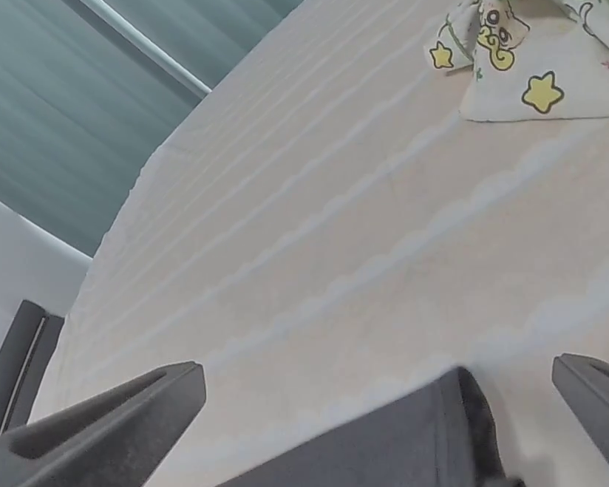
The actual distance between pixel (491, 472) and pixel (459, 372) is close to 0.04 m.
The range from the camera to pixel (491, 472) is 0.12 m.
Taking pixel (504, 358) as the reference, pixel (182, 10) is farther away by 1.16 m.
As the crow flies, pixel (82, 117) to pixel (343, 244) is 1.89 m.
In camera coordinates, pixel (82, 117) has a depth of 1.68 m.
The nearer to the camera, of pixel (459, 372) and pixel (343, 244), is pixel (459, 372).
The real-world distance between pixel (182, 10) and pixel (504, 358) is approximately 1.59 m.
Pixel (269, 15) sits 1.31 m from the camera.
